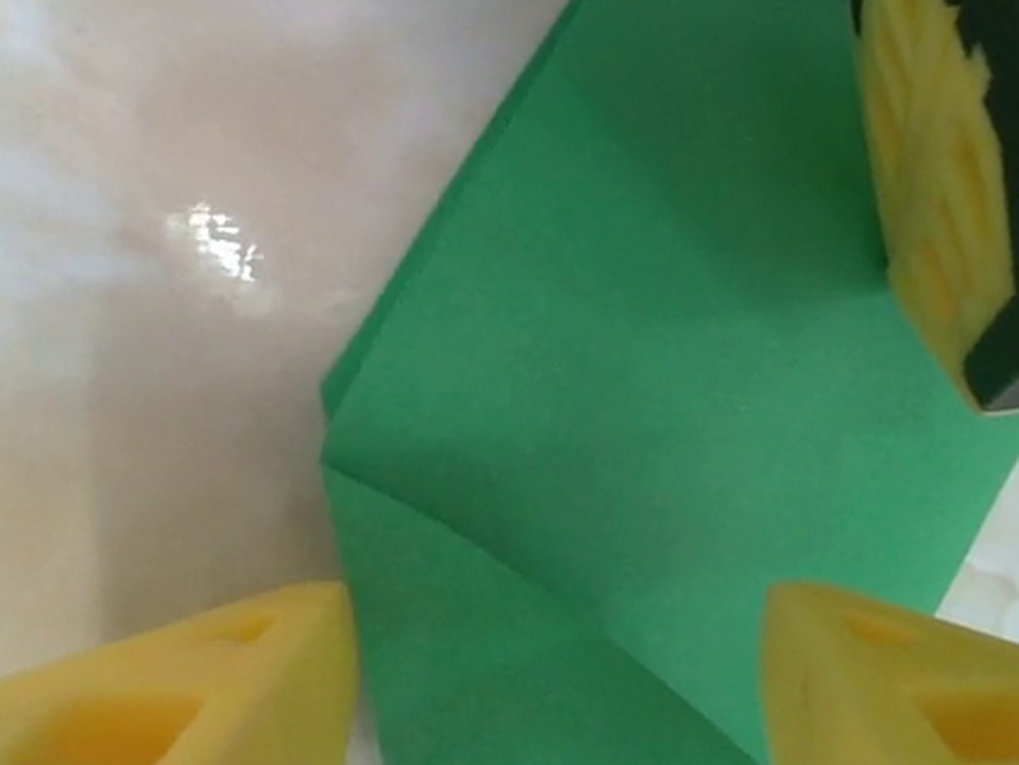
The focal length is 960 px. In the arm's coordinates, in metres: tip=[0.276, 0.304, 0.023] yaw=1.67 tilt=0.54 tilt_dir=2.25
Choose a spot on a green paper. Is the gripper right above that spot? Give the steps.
Green paper: pixel (637, 395)
Where the gripper would land: (495, 558)
Offset right in the picture ≈ 0.019 m
Offset up in the picture ≈ 0.017 m
Picture right, in the arm's axes = (cos(yaw), sin(yaw)) = (cos(1.67), sin(1.67)) = (-0.099, 0.995)
Picture up, in the arm's axes = (-sin(yaw), cos(yaw)) = (-0.995, -0.099)
Move = offset right × picture right + offset up × picture up = 0.019 × (-0.099, 0.995) + 0.017 × (-0.995, -0.099) = (-0.019, 0.017) m
Target = tip + move = (0.276, 0.304) + (-0.019, 0.017) = (0.257, 0.321) m
Distance to move = √((-0.019)² + 0.017²) = 0.025 m
Lined up (within 0.02 m)? 0.025 ≥ 0.02, so no
